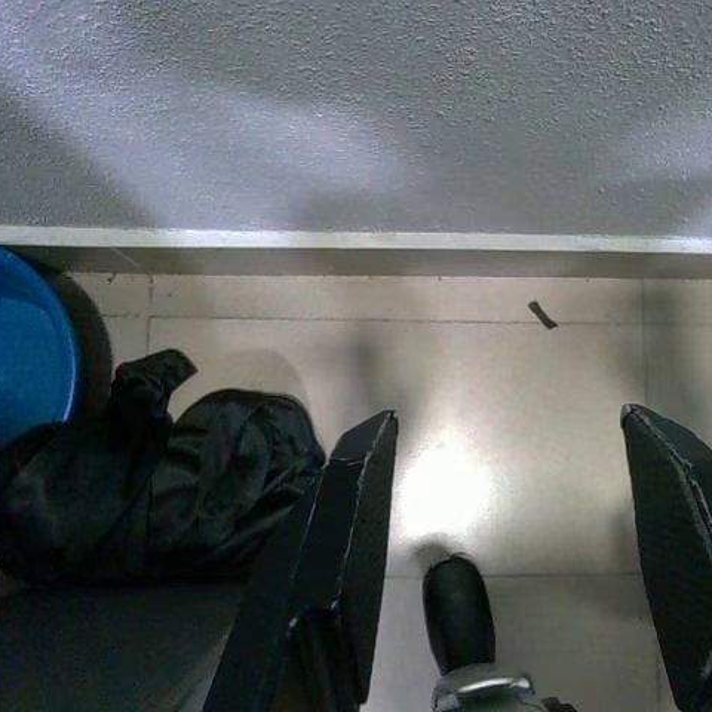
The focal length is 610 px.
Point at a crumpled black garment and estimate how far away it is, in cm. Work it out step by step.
Pixel: (150, 481)
Edges: (97, 414), (215, 577)
Apparent size = sqrt((215 - 97)^2 + (577 - 414)^2) = 201 px
Physical size ≈ 19.7 cm
Depth = focal length * physical size / apparent size = 610 * 19.7 / 201 = 59.8 cm
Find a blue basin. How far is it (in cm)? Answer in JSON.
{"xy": [8, 349], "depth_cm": 66.3}
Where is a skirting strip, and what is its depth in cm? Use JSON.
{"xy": [430, 245], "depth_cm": 60.6}
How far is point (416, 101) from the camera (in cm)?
37.0
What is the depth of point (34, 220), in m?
0.57
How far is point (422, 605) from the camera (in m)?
0.66
